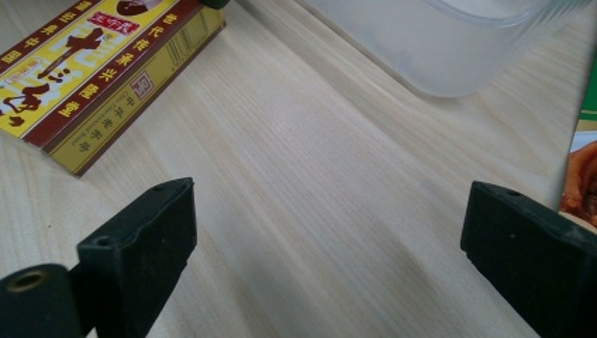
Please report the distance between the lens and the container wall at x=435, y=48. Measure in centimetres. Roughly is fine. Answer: 13
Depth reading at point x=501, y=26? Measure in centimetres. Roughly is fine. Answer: 11
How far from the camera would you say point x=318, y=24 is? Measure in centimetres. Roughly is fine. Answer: 19
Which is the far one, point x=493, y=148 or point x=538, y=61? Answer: point x=538, y=61
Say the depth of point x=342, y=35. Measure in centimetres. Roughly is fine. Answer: 18
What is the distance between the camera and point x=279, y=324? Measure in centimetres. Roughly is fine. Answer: 11
